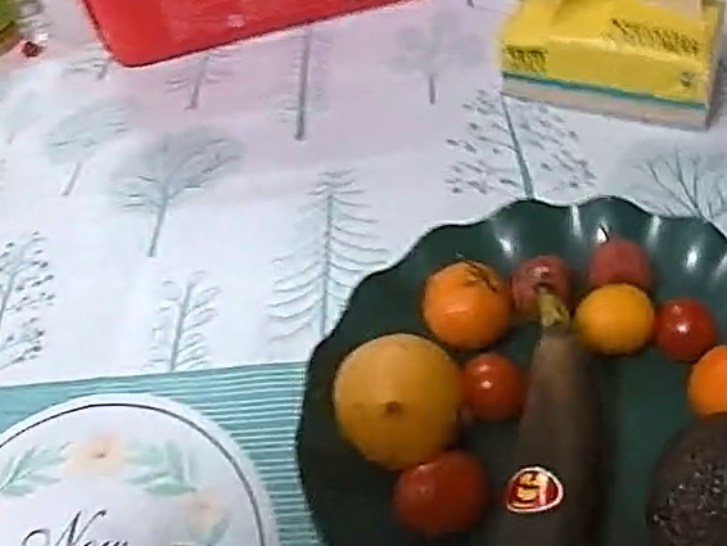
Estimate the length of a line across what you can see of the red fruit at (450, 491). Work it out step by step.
Physical span ≈ 3.8 cm
Edges: (397, 518), (486, 475)
Span in pixels = √((486 - 397)² + (518 - 475)²) = 99 px
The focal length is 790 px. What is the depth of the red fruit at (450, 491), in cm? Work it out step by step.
Depth = focal length · physical span / span in pixels = 790 · 3.8 / 99 = 30.3 cm
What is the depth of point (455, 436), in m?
0.319
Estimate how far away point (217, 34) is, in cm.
58.5
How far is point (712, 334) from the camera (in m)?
0.328
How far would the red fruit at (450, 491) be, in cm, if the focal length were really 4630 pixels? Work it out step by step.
Depth = focal length · physical span / span in pixels = 4630 · 3.8 / 99 = 177.7 cm
